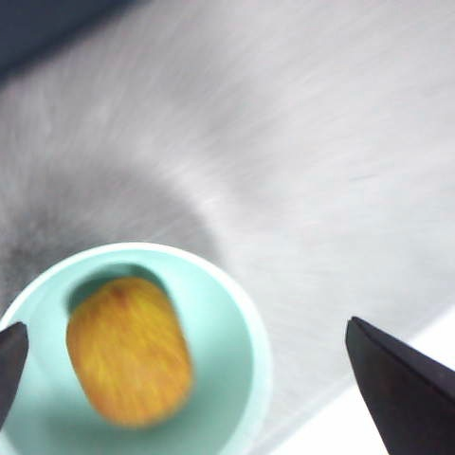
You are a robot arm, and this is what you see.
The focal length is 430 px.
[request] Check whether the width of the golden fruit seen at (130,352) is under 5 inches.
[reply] yes
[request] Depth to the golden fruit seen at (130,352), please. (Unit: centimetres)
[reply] It's roughly 20.5 centimetres from the lens.
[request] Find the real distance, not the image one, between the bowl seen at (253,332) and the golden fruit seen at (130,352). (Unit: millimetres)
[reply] That's roughly 61 millimetres.
